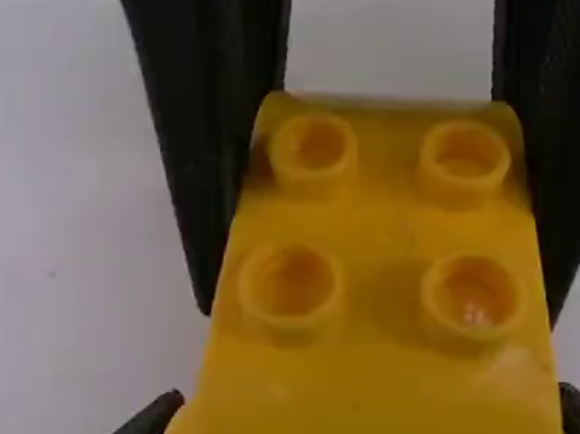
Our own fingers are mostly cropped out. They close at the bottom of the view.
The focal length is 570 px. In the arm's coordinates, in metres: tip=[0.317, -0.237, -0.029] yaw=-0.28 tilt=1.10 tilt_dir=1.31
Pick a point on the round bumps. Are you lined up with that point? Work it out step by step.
Round bumps: pixel (469, 290)
Going straight down, the gripper lands at: (365, 418)
Gap right in the picture ≈ 0.012 m
Gap up in the picture ≈ -0.002 m
Picture right, in the arm's axes = (cos(yaw), sin(yaw)) = (cos(-0.28), sin(-0.28)) = (0.961, -0.276)
Picture up, in the arm's axes = (-sin(yaw), cos(yaw)) = (0.276, 0.961)
Move = gap right · picture right + gap up · picture up = 0.012 · (0.961, -0.276) + (-0.002) · (0.276, 0.961) = (0.011, -0.005) m
New position = tip + move = (0.317, -0.237) + (0.011, -0.005) = (0.328, -0.242) m
Distance to move = √(0.011² + (-0.005)²) = 0.012 m
Lined up (within 0.02 m)? 0.012 < 0.02, so yes
